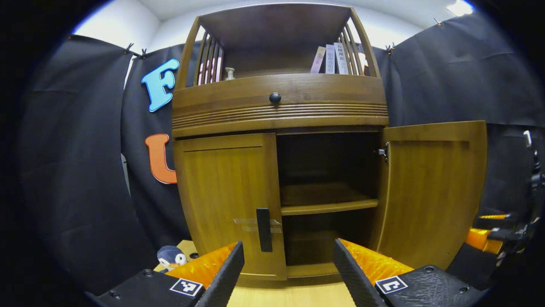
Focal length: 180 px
Prompt: Which is the more distant of pixel (256, 240) and pixel (432, 202)?
Response: Pixel (256, 240) sits farther back.

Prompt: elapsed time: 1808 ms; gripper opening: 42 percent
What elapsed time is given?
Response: 1808 ms

Prompt: In this picture, how far from the camera is the toy penguin seen at (172, 255)? No need to be exact.
Response: 40 cm or so.

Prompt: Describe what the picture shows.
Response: A wide-angle view shows a wooden cabinet with one lower door open, with black curtains around it and two gripper fingers with orange parts in front.

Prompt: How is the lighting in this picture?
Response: The scene is brightly lit near the ceiling, while the inside of the cabinet is dark.

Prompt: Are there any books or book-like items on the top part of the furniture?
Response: Yes, there are.

